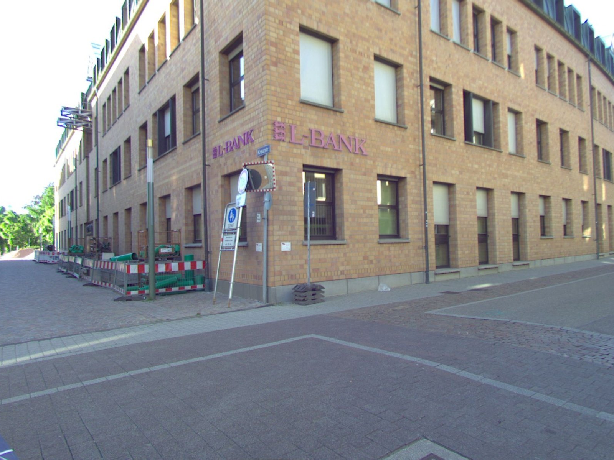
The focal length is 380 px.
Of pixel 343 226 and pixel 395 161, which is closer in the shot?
pixel 343 226

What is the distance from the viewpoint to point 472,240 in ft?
51.0

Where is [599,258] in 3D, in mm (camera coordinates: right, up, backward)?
(17905, -1711, -24995)

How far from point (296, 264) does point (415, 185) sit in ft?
18.9

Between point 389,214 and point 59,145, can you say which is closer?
point 389,214

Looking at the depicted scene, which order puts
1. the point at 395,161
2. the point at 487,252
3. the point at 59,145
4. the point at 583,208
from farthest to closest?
the point at 59,145 > the point at 583,208 > the point at 487,252 > the point at 395,161

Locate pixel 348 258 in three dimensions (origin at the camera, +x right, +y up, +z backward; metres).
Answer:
(1.17, -0.81, -11.13)

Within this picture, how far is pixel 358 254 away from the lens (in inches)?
451

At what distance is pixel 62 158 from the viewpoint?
1738 inches

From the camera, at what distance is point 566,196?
22129mm

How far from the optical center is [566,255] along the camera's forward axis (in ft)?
71.1

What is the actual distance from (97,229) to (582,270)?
1106 inches

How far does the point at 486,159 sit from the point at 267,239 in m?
11.4

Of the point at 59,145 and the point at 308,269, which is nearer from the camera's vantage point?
the point at 308,269

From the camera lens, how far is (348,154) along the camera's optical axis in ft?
37.2

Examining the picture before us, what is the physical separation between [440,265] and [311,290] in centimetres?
739

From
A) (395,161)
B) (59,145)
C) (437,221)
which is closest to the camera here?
(395,161)

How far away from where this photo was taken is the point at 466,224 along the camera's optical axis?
50.5 feet

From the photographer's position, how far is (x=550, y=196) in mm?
20823

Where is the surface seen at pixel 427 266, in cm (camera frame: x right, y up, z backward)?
(412, -124, -1354)

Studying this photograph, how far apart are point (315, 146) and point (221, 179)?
313 cm

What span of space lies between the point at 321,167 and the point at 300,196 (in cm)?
127

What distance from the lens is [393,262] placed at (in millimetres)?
12439
